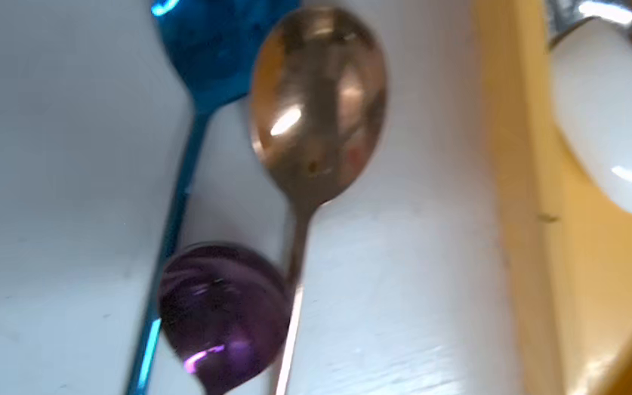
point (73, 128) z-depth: 6 inches
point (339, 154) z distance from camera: 6 inches
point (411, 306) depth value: 7 inches
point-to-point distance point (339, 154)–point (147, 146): 2 inches
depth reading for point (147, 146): 7 inches
